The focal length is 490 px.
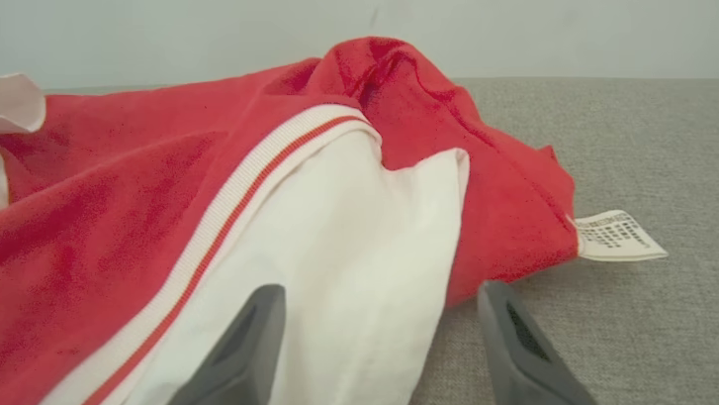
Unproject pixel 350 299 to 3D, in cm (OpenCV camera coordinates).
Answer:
(-0.2, 2.5, 12.4)

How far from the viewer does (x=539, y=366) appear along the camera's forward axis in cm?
8.1

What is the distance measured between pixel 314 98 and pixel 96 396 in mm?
122

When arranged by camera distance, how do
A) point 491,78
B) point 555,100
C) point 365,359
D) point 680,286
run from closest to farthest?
point 365,359 < point 680,286 < point 555,100 < point 491,78

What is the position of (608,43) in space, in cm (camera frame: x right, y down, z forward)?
(23.4, -14.9, 46.3)

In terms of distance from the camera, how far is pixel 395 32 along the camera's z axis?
1.656 ft

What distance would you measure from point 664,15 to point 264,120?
0.425m

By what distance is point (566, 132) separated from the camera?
0.852 ft

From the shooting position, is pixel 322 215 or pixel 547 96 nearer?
pixel 322 215

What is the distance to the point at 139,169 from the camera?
0.560 ft

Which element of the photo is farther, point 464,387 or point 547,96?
point 547,96

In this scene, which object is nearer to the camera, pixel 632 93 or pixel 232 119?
pixel 232 119

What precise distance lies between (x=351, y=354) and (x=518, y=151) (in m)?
0.094

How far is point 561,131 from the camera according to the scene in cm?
26.0

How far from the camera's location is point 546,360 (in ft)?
0.270

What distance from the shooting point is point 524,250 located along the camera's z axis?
0.456 feet

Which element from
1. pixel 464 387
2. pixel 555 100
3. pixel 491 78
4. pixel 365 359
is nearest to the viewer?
pixel 365 359

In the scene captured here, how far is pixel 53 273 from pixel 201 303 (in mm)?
52

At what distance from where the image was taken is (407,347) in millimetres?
119

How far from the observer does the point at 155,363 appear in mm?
136

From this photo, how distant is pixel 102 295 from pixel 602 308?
16.4 centimetres

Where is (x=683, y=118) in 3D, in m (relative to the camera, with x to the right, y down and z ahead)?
(0.181, -0.048, 0.265)

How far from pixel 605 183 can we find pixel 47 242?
0.711 ft
